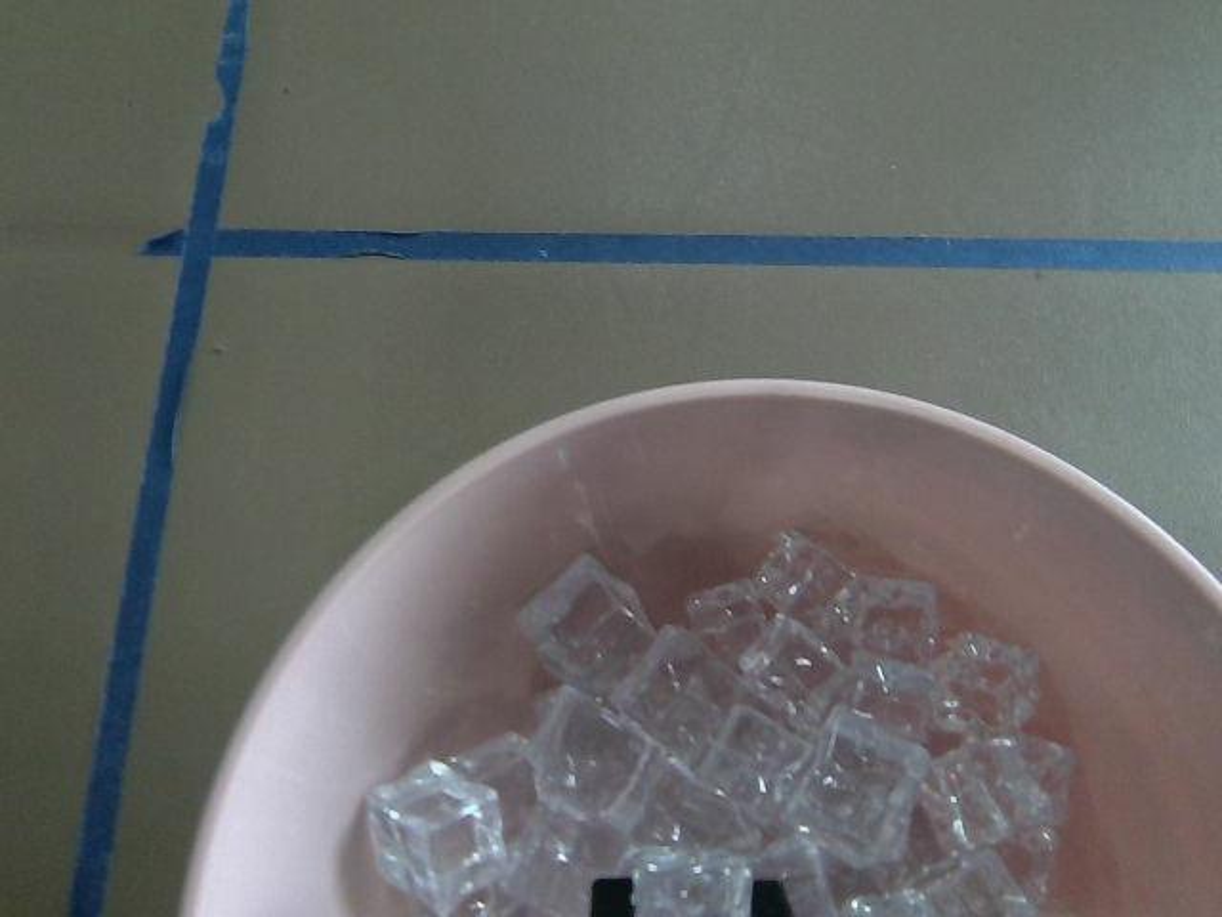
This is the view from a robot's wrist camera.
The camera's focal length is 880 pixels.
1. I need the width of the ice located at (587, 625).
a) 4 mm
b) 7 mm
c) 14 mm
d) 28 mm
d) 28 mm
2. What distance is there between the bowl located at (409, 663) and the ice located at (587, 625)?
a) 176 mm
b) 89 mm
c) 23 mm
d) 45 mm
d) 45 mm
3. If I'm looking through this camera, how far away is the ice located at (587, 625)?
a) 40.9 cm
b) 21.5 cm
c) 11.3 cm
b) 21.5 cm
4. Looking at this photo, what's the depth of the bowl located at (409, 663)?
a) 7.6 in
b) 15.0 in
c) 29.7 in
a) 7.6 in
